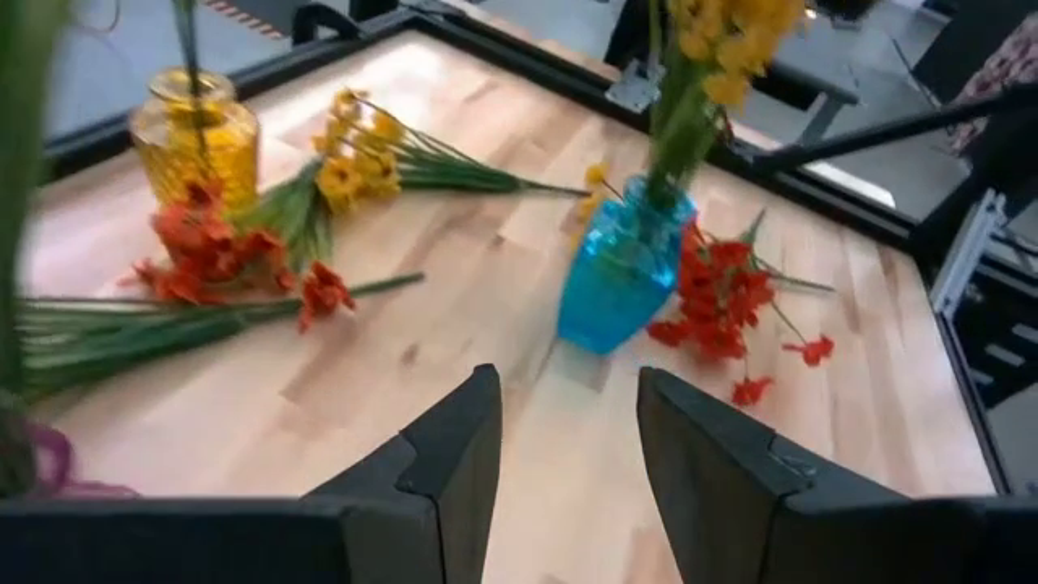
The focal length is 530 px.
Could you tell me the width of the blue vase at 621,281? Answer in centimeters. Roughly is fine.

6cm

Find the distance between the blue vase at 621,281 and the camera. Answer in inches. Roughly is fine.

13in

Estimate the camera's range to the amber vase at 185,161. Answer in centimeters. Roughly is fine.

32cm

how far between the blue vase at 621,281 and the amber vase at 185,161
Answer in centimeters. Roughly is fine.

28cm

